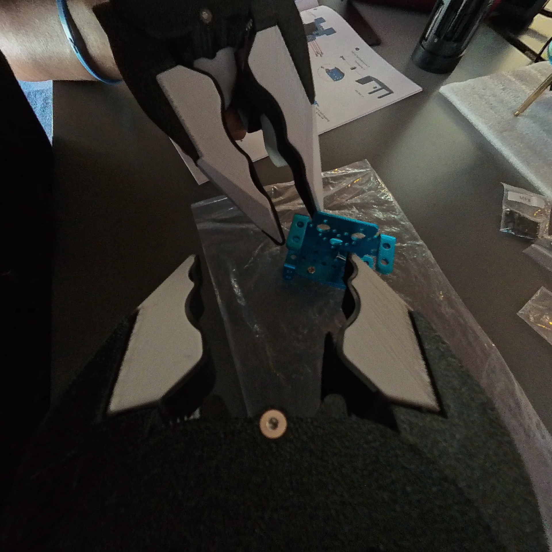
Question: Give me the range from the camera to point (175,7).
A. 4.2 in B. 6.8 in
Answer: A. 4.2 in

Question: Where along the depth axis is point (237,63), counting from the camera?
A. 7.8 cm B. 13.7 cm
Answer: B. 13.7 cm

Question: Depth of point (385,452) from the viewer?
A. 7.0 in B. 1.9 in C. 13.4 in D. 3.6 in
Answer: B. 1.9 in

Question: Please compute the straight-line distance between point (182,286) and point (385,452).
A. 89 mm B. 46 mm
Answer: A. 89 mm

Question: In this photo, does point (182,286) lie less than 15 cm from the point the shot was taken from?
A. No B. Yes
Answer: B. Yes

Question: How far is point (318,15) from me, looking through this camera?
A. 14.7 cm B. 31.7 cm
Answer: B. 31.7 cm

